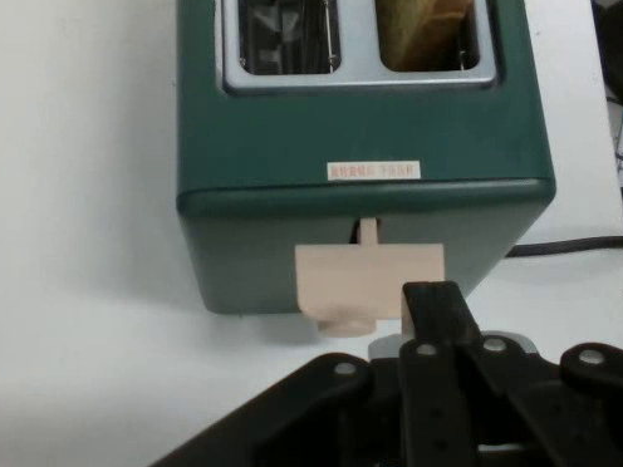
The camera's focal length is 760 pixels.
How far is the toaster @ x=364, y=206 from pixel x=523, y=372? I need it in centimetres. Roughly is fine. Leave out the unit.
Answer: 11
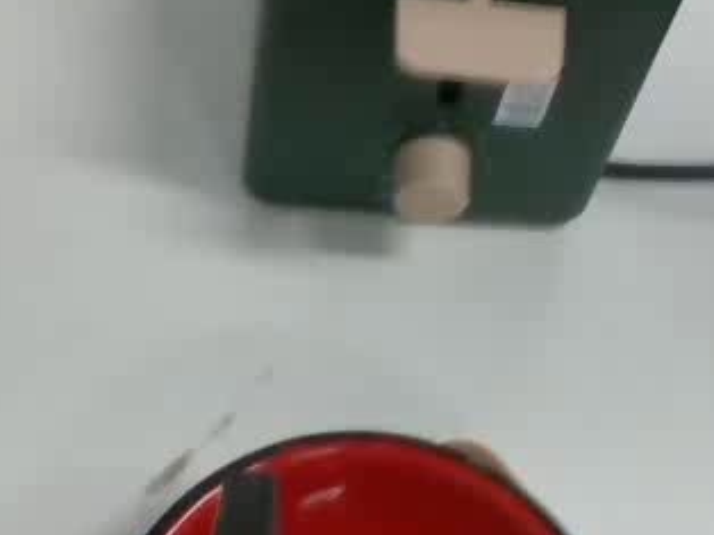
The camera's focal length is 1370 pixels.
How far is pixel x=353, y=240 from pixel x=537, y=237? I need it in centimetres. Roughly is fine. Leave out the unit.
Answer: 7
